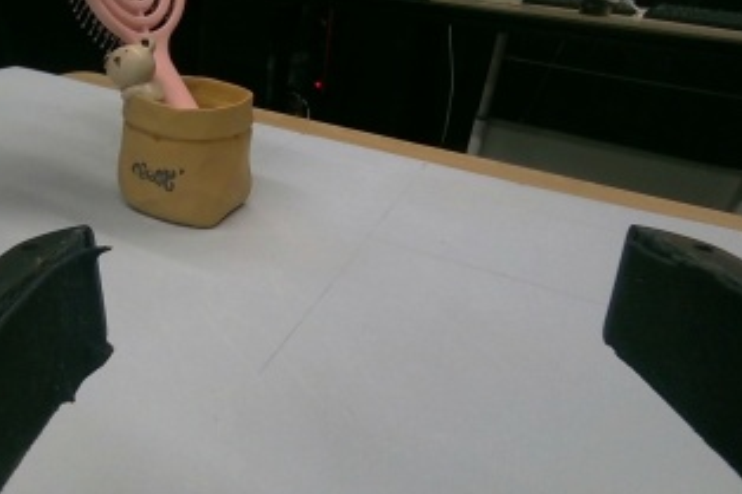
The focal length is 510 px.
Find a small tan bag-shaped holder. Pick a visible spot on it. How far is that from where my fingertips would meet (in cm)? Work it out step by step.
Where the fingertips would meet: pixel (351, 268), depth ≈ 11.2 cm
Small tan bag-shaped holder: pixel (185, 176), depth ≈ 29.9 cm
Forward = object depth − fingertip depth = 29.9 − 11.2 = 18.7 cm
Right of the fingertips ≈ -8.1 cm
Down from the fingertips ≈ -4.0 cm
Straight-line distance = √(forward² + right² + down²) = √(18.7² + (-8.1)² + (-4.0)²) = 20.8 cm
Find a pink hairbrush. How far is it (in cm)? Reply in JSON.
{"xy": [128, 1], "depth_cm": 30.6}
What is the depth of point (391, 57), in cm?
169.0
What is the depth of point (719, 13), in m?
1.19
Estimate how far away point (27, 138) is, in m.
0.43
